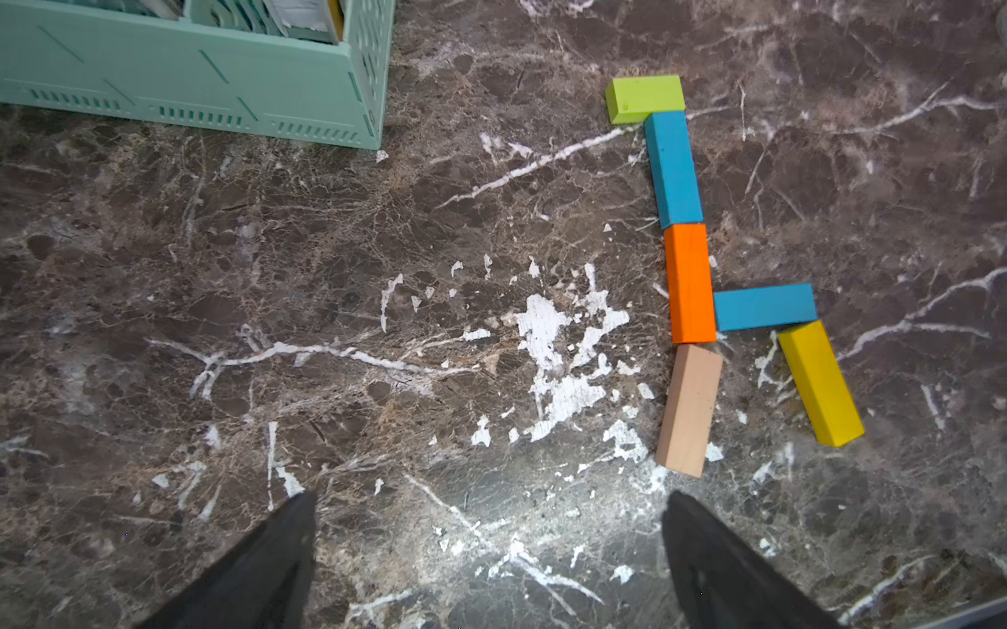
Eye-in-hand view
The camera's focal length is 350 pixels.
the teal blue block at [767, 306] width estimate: 0.029 meters
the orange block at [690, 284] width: 0.033 meters
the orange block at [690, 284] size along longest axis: 0.089 meters
